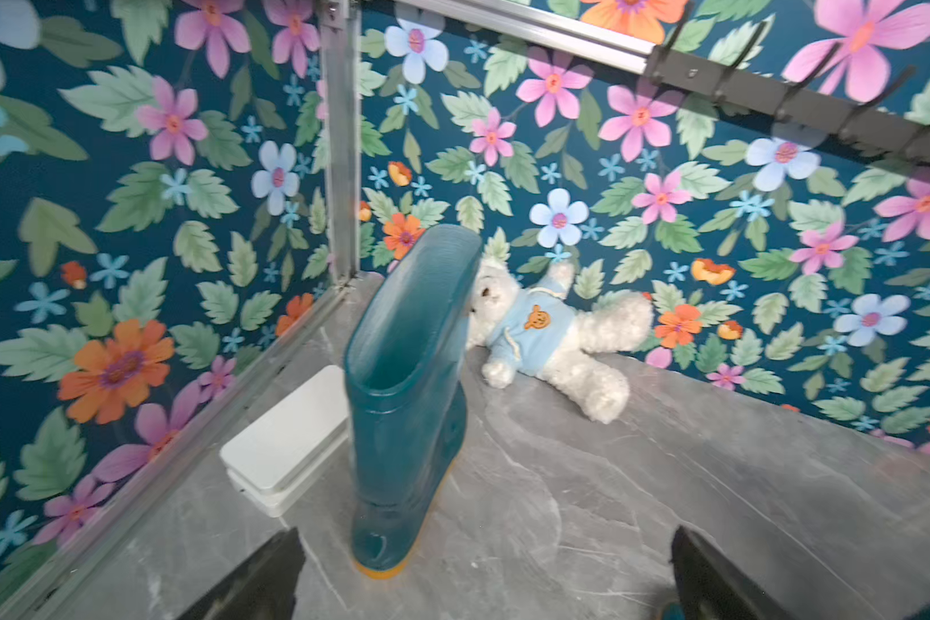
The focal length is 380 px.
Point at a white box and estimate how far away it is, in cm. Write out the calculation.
Pixel: (287, 434)
Edge pixels: (271, 408), (322, 465)
Size in the image = sqrt((322 - 271)^2 + (465 - 408)^2) = 76 px
True size: about 7.7 cm
Depth = focal length * true size / size in the image = 380 * 7.7 / 76 = 38.5 cm
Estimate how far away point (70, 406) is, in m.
0.329
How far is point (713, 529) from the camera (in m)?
0.461
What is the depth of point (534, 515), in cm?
42.5
